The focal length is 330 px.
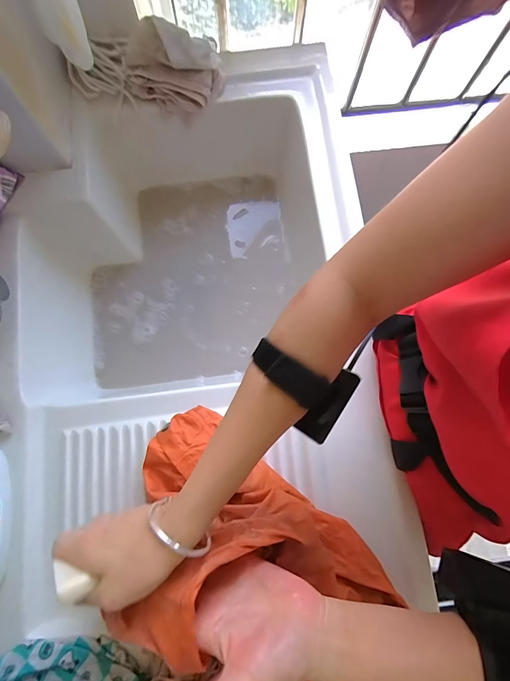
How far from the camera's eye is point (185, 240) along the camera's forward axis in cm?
63.2

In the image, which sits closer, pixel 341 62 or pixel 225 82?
pixel 225 82

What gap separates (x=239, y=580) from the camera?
0.905ft

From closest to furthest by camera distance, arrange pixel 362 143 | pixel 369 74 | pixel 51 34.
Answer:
pixel 51 34 → pixel 369 74 → pixel 362 143

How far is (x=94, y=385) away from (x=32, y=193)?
0.312 meters

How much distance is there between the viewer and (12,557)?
40.5 cm

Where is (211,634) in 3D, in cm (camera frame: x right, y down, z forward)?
(-3.2, 21.6, 24.3)

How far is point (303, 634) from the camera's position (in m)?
0.235

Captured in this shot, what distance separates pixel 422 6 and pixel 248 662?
841 millimetres

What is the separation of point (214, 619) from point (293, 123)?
0.652 m

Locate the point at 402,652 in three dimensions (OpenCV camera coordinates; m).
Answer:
(0.105, 0.224, 0.237)

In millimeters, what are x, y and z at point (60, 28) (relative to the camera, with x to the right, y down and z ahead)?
(-214, -343, 363)

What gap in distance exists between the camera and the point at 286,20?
0.634 metres

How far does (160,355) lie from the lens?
59.1 cm

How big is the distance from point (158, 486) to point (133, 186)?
53.8 centimetres

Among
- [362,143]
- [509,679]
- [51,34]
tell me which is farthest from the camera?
[362,143]

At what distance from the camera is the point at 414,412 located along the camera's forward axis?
33.9 centimetres

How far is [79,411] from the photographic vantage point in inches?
17.53

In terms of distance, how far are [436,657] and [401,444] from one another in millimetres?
174

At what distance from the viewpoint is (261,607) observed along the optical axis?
0.259 metres

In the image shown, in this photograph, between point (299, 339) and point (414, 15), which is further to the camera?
point (414, 15)

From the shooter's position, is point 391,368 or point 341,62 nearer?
point 391,368

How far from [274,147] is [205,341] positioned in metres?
0.368
